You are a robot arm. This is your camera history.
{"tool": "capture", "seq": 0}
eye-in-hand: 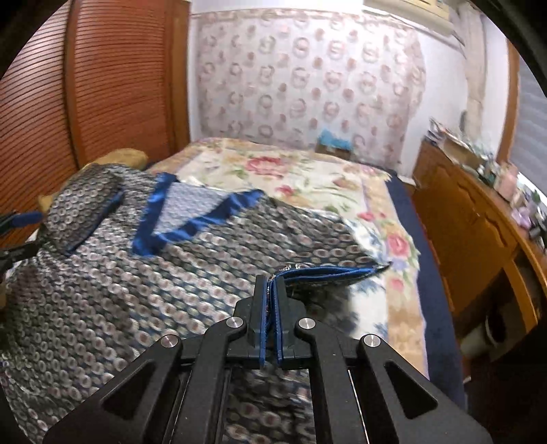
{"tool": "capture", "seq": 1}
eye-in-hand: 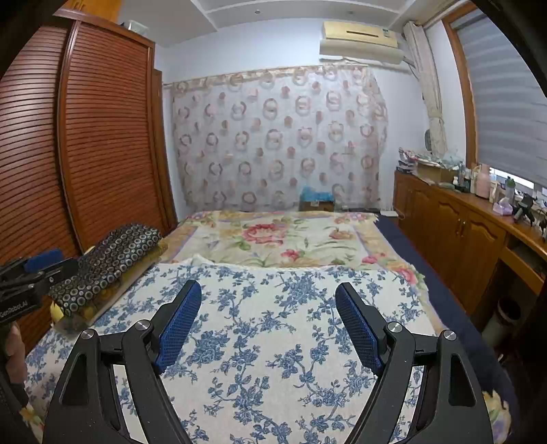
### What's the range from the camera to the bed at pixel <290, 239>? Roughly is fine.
1141 mm

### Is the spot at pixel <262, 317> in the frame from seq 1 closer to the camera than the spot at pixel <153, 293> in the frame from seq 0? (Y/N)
N

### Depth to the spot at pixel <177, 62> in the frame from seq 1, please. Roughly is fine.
1639 mm

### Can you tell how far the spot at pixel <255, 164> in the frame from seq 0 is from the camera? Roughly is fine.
1151 mm

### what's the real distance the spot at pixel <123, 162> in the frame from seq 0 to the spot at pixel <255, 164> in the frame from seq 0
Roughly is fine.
818 mm

